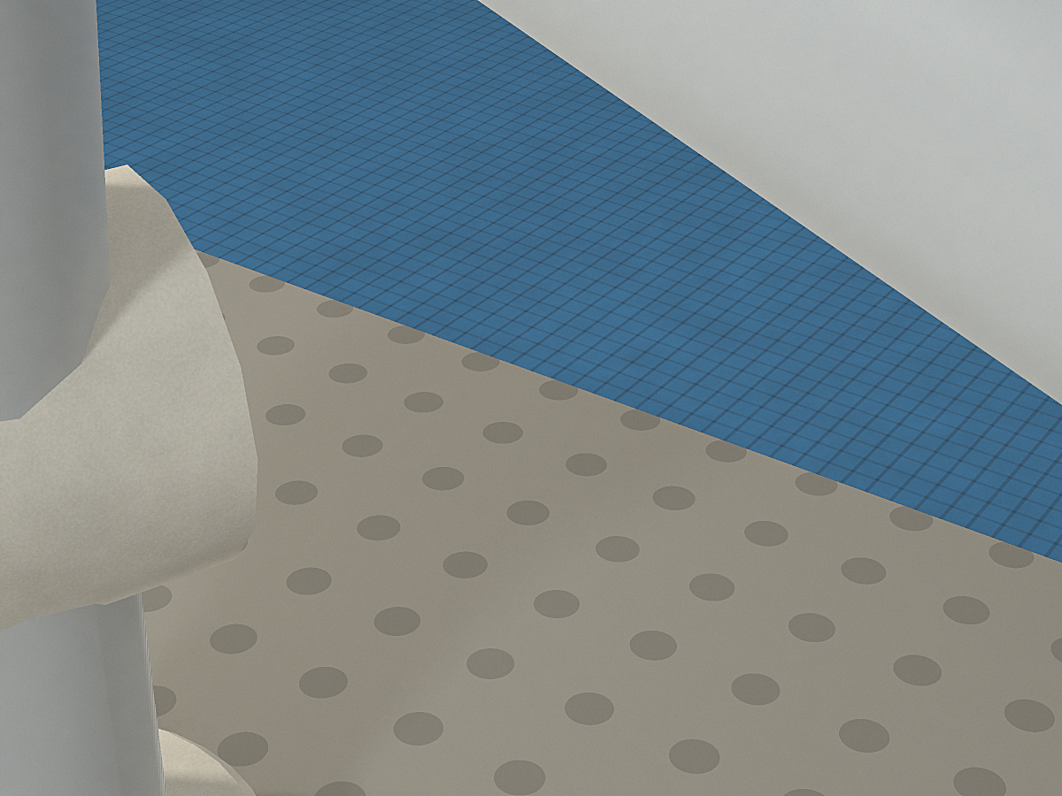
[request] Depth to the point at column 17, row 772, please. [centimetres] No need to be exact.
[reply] 47 centimetres
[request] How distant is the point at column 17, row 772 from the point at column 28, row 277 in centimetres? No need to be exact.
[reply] 14 centimetres
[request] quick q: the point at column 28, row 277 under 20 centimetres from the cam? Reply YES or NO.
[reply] NO
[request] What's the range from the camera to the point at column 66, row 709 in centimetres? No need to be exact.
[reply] 47 centimetres
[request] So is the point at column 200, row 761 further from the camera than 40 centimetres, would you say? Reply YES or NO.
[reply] YES
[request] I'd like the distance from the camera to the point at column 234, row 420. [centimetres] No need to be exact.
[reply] 44 centimetres
